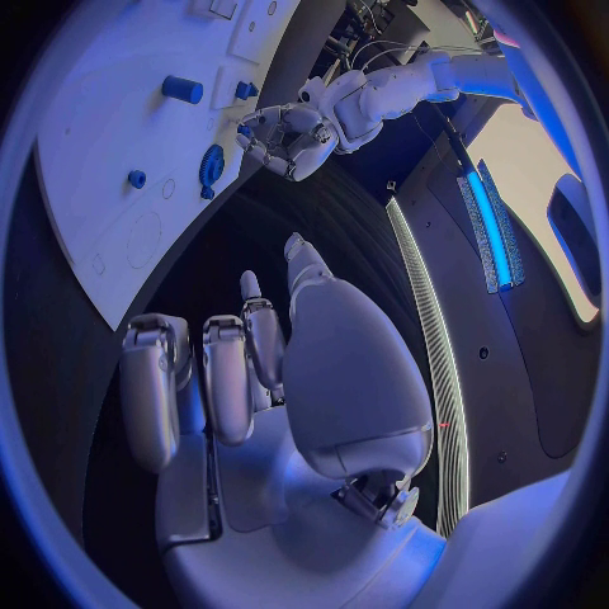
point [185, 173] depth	8 inches
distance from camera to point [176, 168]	7 inches
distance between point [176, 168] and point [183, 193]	2 inches
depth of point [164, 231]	8 inches
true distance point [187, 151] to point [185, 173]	1 inch
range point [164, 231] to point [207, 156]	5 inches
